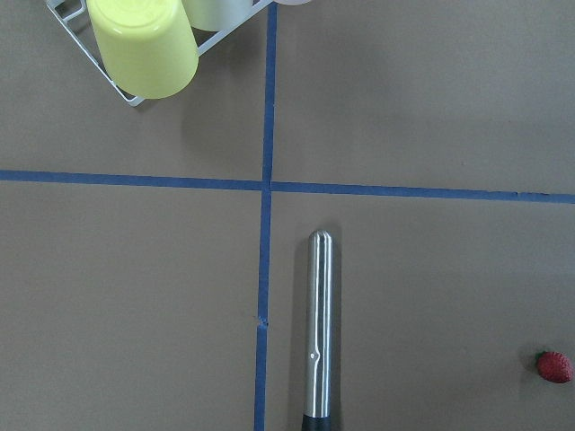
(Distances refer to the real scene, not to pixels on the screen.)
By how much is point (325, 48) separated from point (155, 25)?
21.7cm

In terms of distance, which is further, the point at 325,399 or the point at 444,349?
the point at 444,349

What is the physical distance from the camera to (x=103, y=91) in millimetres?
413

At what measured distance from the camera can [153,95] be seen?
1.106 feet

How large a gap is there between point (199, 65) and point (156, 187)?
5.15 inches

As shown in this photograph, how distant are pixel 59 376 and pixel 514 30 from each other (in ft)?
1.920

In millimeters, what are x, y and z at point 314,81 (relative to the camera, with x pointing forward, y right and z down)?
(432, 28, -142)

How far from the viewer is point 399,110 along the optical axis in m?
0.437

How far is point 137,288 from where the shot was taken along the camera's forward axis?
1.315 ft

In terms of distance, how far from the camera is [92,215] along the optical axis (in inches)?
15.86

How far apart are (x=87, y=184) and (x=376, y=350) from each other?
12.87 inches

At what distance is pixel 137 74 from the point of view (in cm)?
30.7

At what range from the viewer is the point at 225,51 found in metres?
0.427

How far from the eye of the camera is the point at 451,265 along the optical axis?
42.9 centimetres

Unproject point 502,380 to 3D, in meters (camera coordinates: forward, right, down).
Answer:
(0.423, 0.218, 0.165)

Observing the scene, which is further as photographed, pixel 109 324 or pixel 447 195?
pixel 447 195

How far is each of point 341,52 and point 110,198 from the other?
0.912 feet

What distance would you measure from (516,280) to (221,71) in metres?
0.372

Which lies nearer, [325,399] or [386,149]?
[325,399]

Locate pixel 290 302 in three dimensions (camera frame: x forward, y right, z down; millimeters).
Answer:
(412, 3, 83)

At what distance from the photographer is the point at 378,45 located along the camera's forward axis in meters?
0.441
